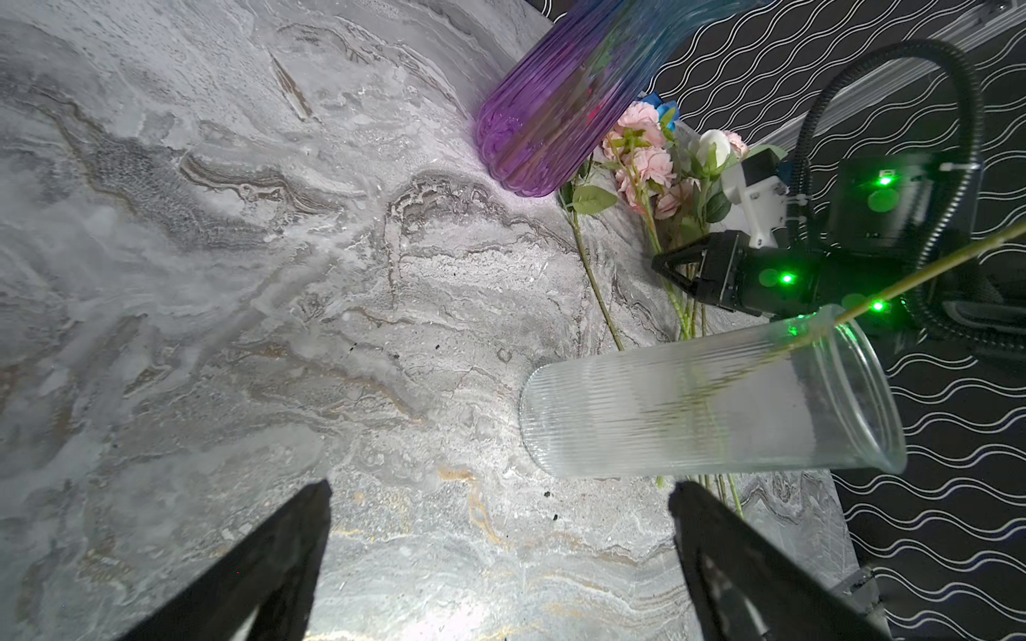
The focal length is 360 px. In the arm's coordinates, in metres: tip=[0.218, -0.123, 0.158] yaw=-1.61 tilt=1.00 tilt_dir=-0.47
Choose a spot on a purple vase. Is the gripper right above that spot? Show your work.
Purple vase: pixel (564, 94)
Spot straight below the gripper: (358, 487)
Gap right in the picture ≈ 0.089 m
Gap up in the picture ≈ 0.254 m
Picture right, in the arm's axes = (cos(yaw), sin(yaw)) = (cos(-1.61), sin(-1.61)) = (-0.039, -0.999)
Picture up, in the arm's axes = (-sin(yaw), cos(yaw)) = (0.999, -0.039)
Move = gap right × picture right + gap up × picture up = 0.089 × (-0.039, -0.999) + 0.254 × (0.999, -0.039) = (0.250, -0.099) m
Goal = tip + move = (0.218, -0.123) + (0.250, -0.099) = (0.468, -0.222) m
Distance to move = √(0.250² + (-0.099)²) = 0.269 m
Lined up (within 0.02 m)? 0.269 ≥ 0.02, so no
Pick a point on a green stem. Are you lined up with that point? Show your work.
Green stem: pixel (575, 223)
Spot straight below the gripper: (358, 487)
Gap right in the picture ≈ 0.193 m
Gap up in the picture ≈ 0.240 m
Picture right, in the arm's axes = (cos(yaw), sin(yaw)) = (cos(-1.61), sin(-1.61)) = (-0.039, -0.999)
Picture up, in the arm's axes = (-sin(yaw), cos(yaw)) = (0.999, -0.039)
Move = gap right × picture right + gap up × picture up = 0.193 × (-0.039, -0.999) + 0.240 × (0.999, -0.039) = (0.232, -0.202) m
Goal = tip + move = (0.218, -0.123) + (0.232, -0.202) = (0.450, -0.325) m
Distance to move = √(0.232² + (-0.202)²) = 0.308 m
Lined up (within 0.02 m)? 0.308 ≥ 0.02, so no
